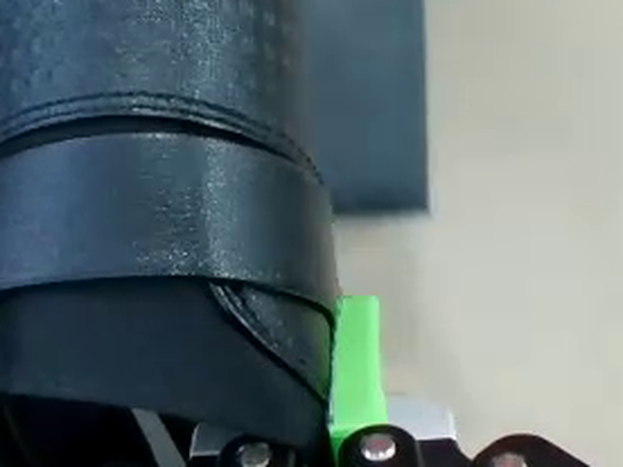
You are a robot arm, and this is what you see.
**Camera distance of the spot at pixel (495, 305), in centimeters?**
38.5 cm

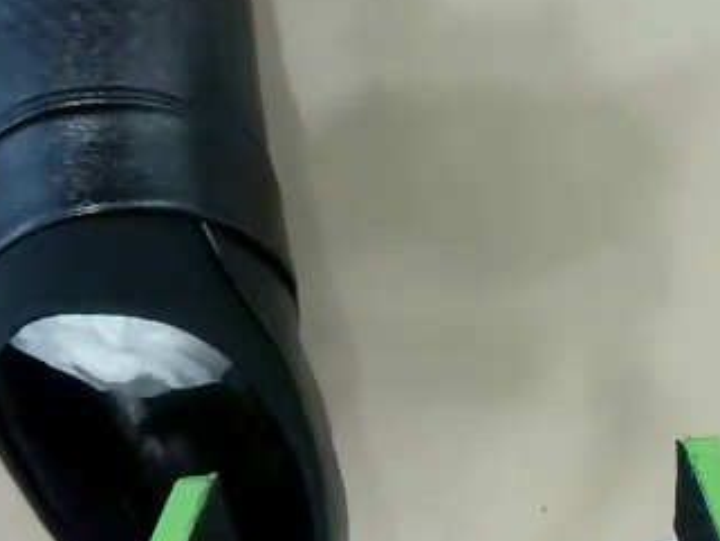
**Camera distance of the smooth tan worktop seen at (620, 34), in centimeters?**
22.0 cm

